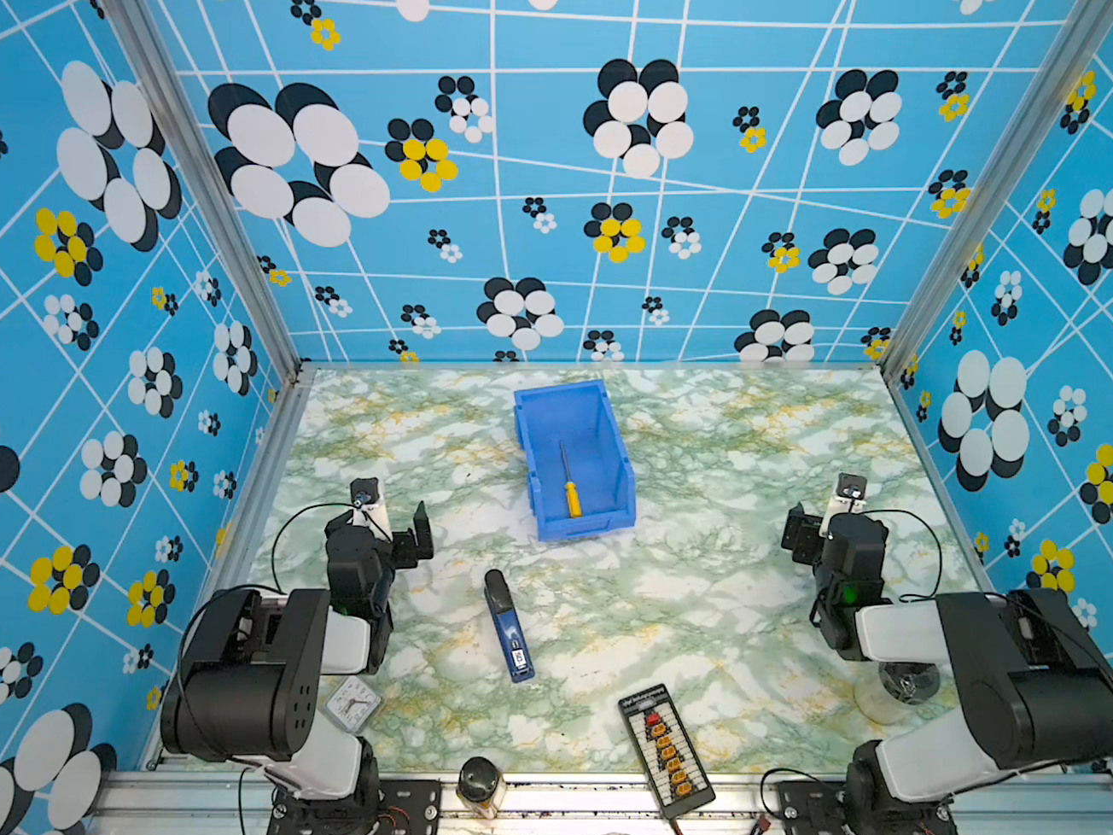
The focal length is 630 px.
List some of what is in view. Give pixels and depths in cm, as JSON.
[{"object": "small dark glass jar", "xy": [480, 782], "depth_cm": 67.8}]
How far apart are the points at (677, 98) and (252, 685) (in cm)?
87.1
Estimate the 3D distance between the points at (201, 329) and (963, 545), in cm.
127.0
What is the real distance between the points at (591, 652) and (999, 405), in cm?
73.3
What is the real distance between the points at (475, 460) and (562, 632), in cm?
33.6
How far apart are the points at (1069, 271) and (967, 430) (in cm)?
29.9
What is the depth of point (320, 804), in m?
0.641
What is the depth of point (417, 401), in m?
1.170
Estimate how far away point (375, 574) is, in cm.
75.3
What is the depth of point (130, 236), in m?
0.814
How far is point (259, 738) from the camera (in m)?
0.448
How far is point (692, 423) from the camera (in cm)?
114.1
